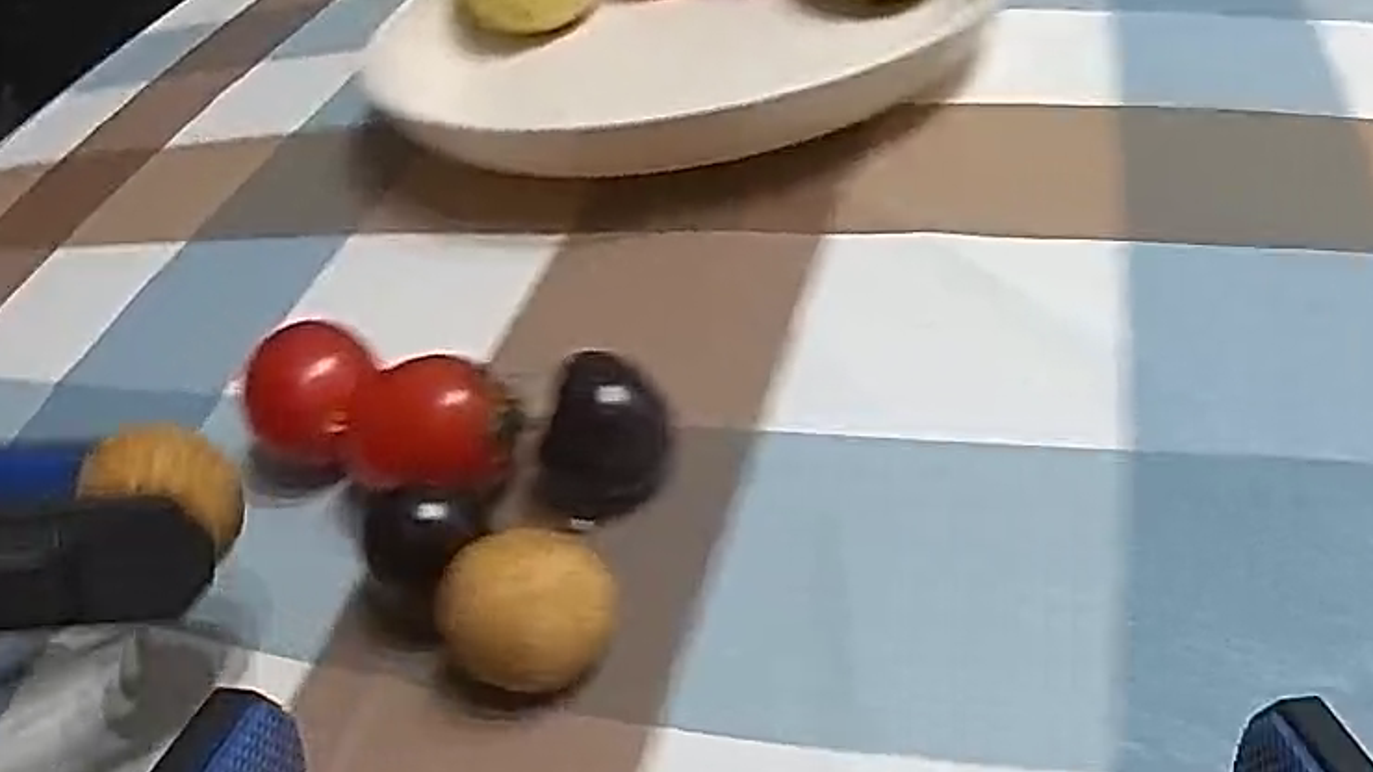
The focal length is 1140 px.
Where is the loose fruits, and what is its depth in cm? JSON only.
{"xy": [526, 607], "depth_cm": 15.9}
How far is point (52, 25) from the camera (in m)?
0.666
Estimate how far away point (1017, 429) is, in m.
0.199
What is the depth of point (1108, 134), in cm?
27.1
